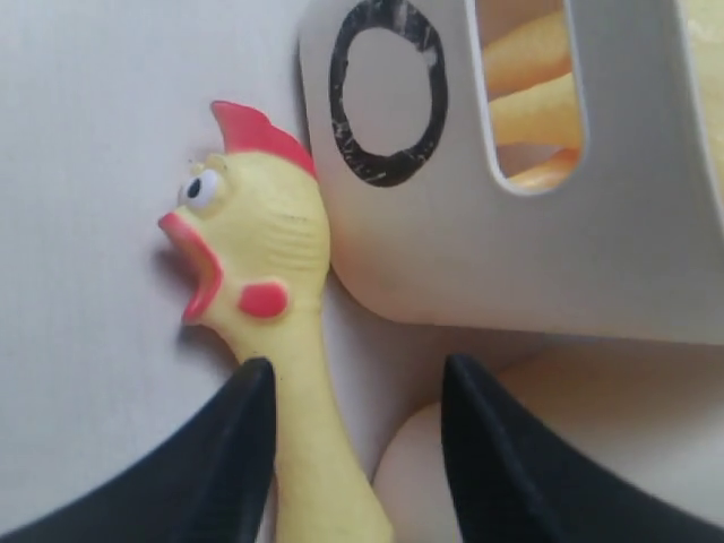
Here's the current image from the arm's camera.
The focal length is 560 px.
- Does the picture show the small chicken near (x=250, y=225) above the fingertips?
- Yes.
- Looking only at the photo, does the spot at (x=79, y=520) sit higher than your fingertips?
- No.
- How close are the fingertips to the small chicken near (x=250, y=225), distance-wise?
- Approximately 3.1 inches.
